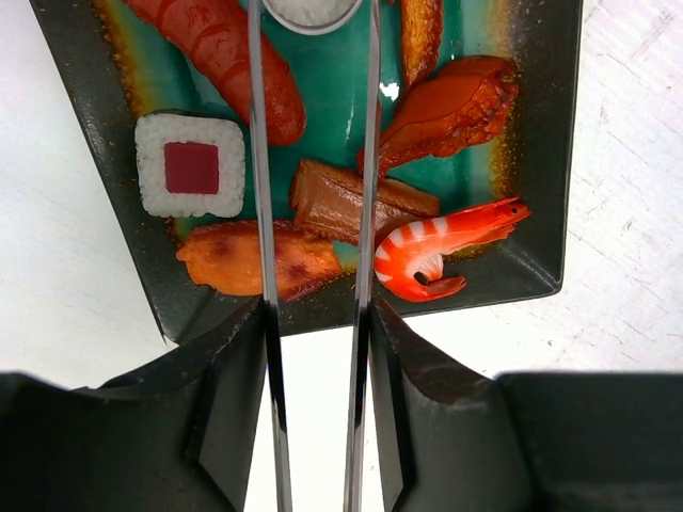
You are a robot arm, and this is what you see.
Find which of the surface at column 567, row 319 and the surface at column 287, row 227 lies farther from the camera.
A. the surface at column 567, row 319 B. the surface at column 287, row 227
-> A.
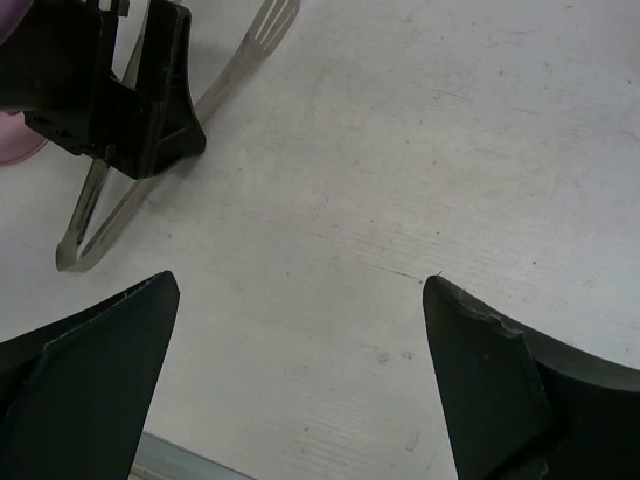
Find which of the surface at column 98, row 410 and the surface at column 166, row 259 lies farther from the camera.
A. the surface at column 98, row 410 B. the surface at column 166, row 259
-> B.
